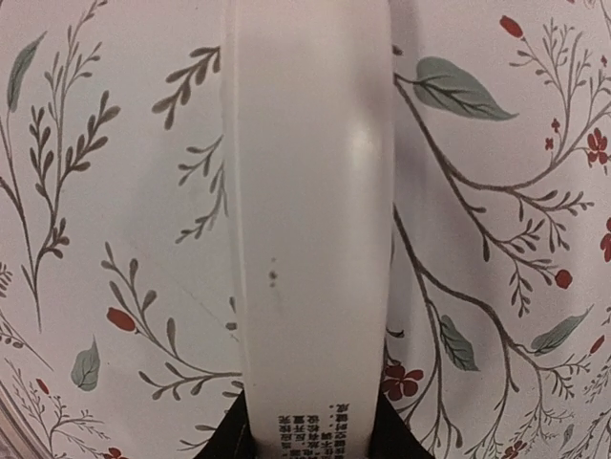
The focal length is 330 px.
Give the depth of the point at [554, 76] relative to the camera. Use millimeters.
In this image, the depth of the point at [554, 76] is roughly 72 millimeters.
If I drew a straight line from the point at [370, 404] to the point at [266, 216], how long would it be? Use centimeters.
The distance separating the point at [370, 404] and the point at [266, 216] is roughly 4.6 centimeters.
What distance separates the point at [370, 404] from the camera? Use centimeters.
The point at [370, 404] sits 6.3 centimeters from the camera.
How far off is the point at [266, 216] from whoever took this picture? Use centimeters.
The point at [266, 216] has a depth from the camera of 5.4 centimeters.
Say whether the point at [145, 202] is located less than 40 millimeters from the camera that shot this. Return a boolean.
False
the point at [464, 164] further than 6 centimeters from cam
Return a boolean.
True
